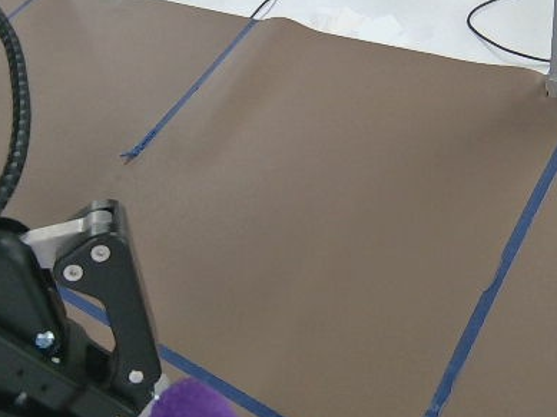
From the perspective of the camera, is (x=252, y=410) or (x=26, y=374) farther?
(x=252, y=410)

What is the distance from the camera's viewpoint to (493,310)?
503 mm

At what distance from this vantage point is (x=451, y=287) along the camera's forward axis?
52.3 centimetres

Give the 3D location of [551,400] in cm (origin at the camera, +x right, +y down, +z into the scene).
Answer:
(18.5, 12.9, 45.2)

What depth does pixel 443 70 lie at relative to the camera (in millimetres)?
673

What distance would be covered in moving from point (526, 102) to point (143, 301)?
1.628ft

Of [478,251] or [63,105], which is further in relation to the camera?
[63,105]

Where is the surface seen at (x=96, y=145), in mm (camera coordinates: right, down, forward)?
(-205, -71, 746)

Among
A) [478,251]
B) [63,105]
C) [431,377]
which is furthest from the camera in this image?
[63,105]

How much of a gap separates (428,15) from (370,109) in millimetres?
306

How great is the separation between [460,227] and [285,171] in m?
0.179

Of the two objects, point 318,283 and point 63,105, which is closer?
point 318,283

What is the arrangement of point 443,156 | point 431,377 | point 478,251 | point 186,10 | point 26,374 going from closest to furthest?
point 26,374
point 431,377
point 478,251
point 443,156
point 186,10

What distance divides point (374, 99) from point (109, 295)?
1.625 feet

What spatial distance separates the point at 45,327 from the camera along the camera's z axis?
0.223 meters

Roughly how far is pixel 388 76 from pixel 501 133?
143mm

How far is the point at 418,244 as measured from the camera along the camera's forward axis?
555mm

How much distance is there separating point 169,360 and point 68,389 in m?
0.330

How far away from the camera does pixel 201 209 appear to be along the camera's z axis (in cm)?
64.4

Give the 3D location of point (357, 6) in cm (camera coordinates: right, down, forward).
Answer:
(11.5, -29.5, 95.1)

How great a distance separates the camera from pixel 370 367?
0.501 meters

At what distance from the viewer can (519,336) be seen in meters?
0.485

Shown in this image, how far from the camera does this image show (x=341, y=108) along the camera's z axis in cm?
67.8
